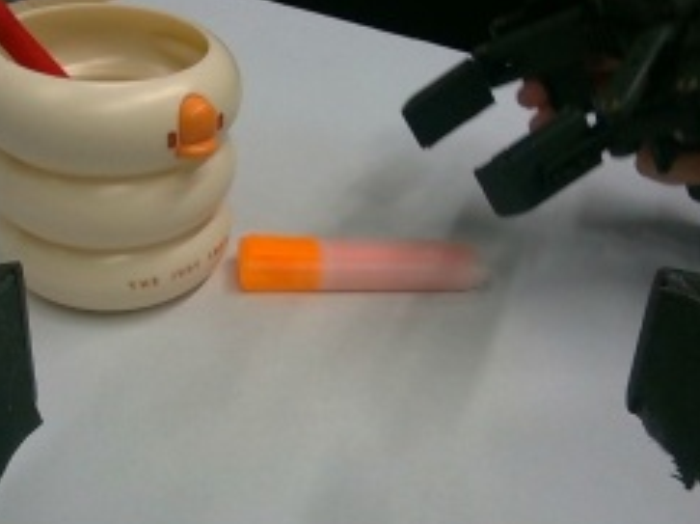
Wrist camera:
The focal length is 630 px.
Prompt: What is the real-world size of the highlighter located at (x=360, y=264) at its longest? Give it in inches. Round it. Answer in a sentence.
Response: Judging from the image, the highlighter located at (x=360, y=264) is about 5 inches long.

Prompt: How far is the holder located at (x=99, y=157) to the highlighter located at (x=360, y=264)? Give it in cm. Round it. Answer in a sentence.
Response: Taking depth into account, the holder located at (x=99, y=157) and the highlighter located at (x=360, y=264) are 13 centimeters apart.

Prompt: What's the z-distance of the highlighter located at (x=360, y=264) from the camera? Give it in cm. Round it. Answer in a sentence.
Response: In camera coordinates, the highlighter located at (x=360, y=264) has a depth of 28 centimeters.

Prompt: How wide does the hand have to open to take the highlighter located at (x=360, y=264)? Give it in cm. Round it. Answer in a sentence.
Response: The estimated width of the highlighter located at (x=360, y=264) is 2 centimeters.

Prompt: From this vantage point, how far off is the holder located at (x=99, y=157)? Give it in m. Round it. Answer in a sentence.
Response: The holder located at (x=99, y=157) appears at a camera distance of 0.21 meters.

